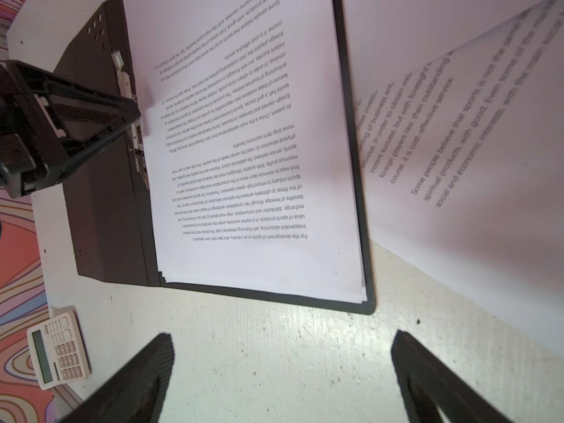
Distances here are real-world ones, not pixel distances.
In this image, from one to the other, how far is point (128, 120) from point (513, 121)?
10.99 inches

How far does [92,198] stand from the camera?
33.6cm

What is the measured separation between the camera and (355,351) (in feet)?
0.526

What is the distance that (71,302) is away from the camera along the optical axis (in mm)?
444

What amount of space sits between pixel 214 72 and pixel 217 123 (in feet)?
0.130

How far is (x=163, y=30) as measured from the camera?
0.227m

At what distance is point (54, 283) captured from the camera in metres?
0.485

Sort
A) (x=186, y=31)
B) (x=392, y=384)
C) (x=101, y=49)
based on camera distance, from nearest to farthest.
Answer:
(x=392, y=384)
(x=186, y=31)
(x=101, y=49)

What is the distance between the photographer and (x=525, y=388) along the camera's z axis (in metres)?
0.117

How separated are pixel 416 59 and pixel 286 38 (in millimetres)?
85

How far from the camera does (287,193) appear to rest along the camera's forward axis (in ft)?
0.571

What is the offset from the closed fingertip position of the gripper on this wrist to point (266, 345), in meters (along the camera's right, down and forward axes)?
(-0.011, 0.056, 0.106)

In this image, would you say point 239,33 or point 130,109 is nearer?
point 239,33

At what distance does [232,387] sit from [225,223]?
15.0cm

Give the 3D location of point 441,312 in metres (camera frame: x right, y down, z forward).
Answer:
(0.088, 0.053, 0.132)

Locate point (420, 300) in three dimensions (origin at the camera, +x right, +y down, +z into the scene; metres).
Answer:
(0.079, 0.048, 0.137)

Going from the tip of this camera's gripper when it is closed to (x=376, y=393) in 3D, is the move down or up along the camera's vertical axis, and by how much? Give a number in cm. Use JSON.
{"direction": "down", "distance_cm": 6.1}

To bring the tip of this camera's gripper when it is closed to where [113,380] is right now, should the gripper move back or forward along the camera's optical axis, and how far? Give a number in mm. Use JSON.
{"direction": "back", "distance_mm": 25}

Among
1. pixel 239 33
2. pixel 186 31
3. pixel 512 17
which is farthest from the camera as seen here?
pixel 186 31

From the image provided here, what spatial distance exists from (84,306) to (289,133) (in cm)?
47.3

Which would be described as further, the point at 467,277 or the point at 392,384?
the point at 392,384

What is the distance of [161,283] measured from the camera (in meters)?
0.271

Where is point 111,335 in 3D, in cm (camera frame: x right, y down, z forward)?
(-26.3, 18.0, 36.3)

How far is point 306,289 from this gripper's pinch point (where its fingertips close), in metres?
0.082

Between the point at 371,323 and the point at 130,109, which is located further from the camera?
the point at 130,109

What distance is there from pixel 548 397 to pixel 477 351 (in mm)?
29

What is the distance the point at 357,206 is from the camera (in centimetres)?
14.9
